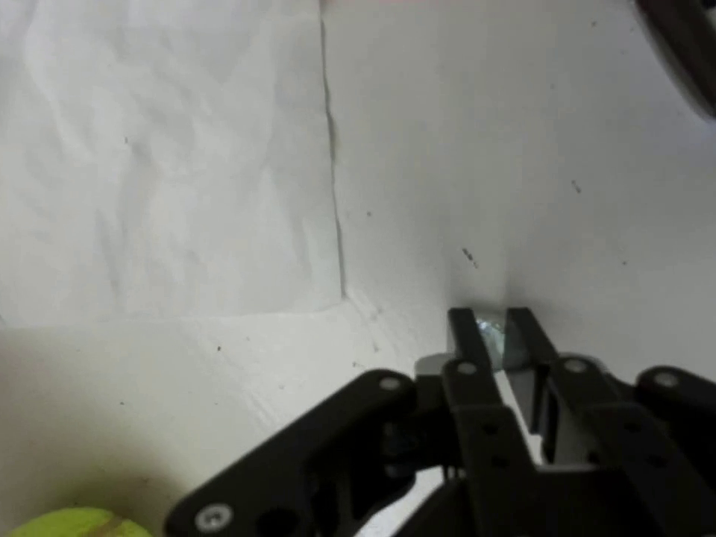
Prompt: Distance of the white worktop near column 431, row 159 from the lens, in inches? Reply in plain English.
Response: The range from the camera to the white worktop near column 431, row 159 is 6.3 in.

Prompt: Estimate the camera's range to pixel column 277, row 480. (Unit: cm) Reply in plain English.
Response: In camera coordinates, pixel column 277, row 480 has a depth of 9.2 cm.

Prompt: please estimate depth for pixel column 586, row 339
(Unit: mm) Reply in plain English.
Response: From where the picture was taken, pixel column 586, row 339 is about 177 mm away.

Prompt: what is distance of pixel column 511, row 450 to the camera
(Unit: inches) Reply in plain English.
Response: The estimated depth of pixel column 511, row 450 from the camera is 3.5 in.

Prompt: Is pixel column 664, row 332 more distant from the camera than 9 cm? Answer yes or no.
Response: Yes.

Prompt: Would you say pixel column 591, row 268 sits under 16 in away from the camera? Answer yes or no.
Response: Yes.

